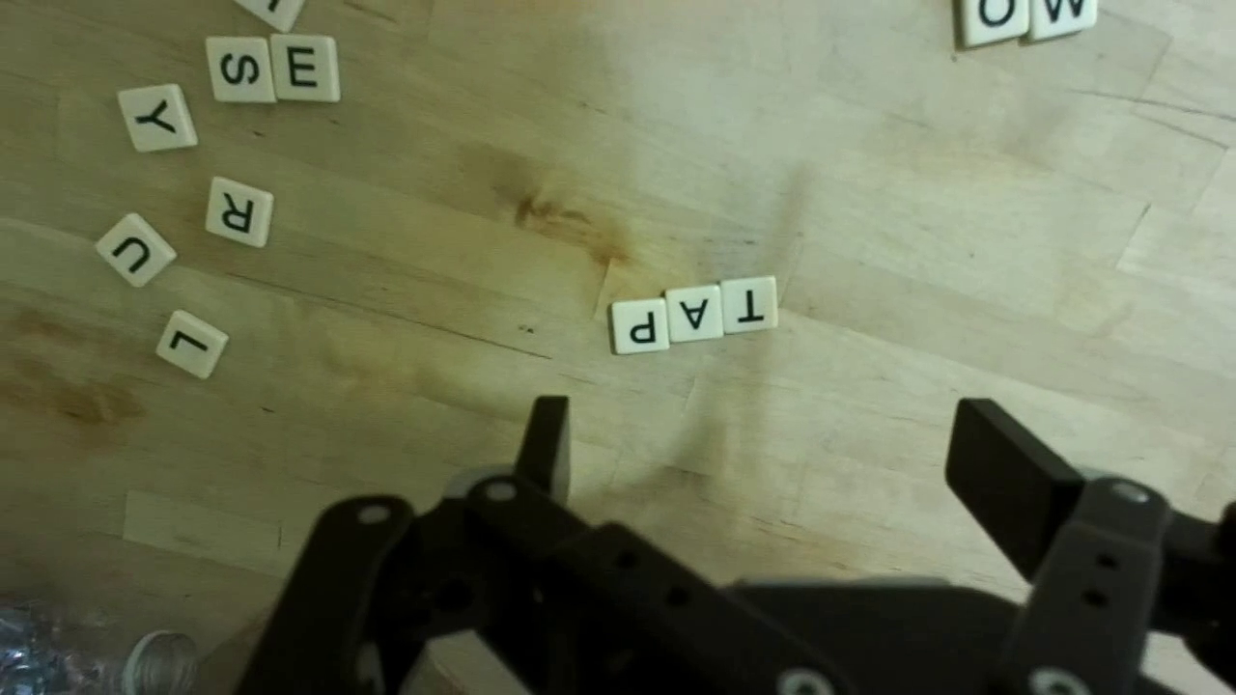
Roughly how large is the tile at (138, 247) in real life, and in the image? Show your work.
True span ≈ 2.0 cm
Edge pixels: (116, 270), (155, 230)
Apparent span = √((155 - 116)² + (270 - 230)²) = 56 px
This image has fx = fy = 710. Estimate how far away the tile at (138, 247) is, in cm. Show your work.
Distance = focal length × true span / apparent span = 710 × 2.0 / 56 = 25.4 cm
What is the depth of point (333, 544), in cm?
10.0
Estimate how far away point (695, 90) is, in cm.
22.2
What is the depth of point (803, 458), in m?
0.265
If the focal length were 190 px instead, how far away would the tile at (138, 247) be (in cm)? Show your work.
Distance = focal length × true span / apparent span = 190 × 2.0 / 56 = 6.8 cm
